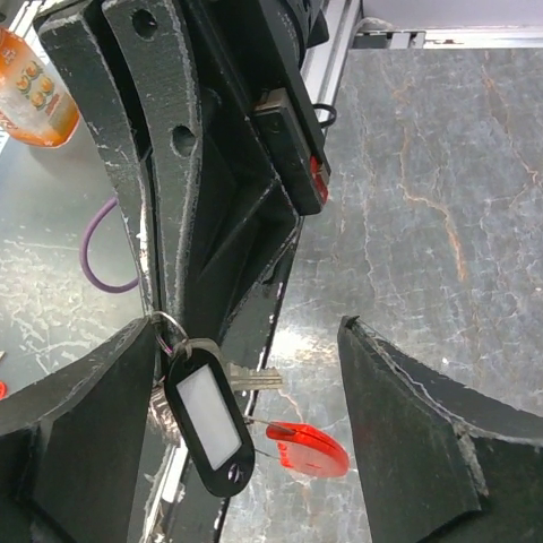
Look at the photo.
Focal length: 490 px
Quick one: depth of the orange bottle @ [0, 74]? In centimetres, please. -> It's about 55.3 centimetres away.
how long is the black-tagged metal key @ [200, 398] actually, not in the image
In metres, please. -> Somewhere around 0.054 metres.
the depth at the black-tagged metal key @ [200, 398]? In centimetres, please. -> Maybe 15.7 centimetres.
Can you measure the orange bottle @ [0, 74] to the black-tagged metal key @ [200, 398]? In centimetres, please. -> It's about 54.9 centimetres.
